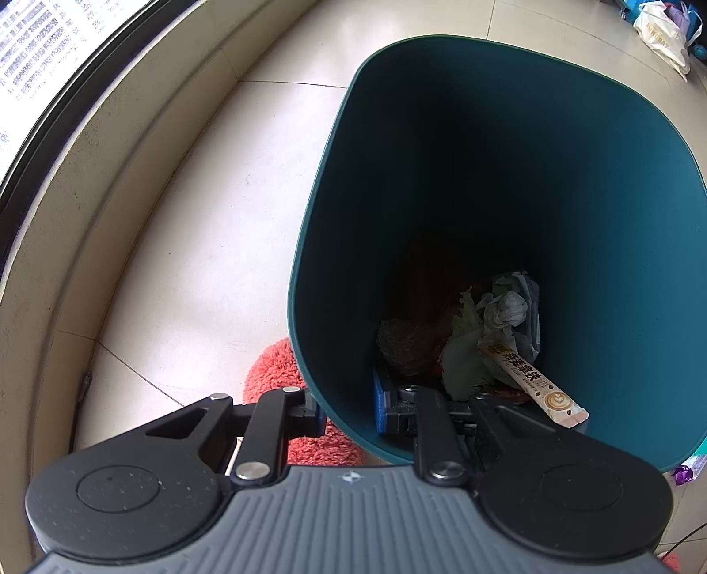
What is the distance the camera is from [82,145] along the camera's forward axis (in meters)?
0.325

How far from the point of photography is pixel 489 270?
0.367m

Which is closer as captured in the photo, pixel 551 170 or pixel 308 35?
pixel 551 170

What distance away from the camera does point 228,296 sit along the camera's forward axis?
1.380 feet

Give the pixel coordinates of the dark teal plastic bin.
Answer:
[619,186]

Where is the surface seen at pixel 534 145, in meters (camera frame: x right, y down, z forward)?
(0.142, -0.111, 0.208)

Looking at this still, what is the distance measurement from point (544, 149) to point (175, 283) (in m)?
0.473

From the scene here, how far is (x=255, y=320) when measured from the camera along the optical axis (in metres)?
0.406

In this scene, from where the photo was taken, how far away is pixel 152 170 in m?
0.464

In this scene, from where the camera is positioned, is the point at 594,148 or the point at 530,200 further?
the point at 530,200

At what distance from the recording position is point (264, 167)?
0.477 m

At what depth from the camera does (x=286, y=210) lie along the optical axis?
0.447 m

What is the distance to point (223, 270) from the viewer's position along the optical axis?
43.3cm

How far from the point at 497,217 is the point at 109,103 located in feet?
1.790

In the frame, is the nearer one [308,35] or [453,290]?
[453,290]

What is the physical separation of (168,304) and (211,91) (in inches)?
16.25

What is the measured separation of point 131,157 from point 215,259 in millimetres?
232

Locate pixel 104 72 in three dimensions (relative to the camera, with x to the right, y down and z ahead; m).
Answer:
(-0.388, -0.349, 0.331)
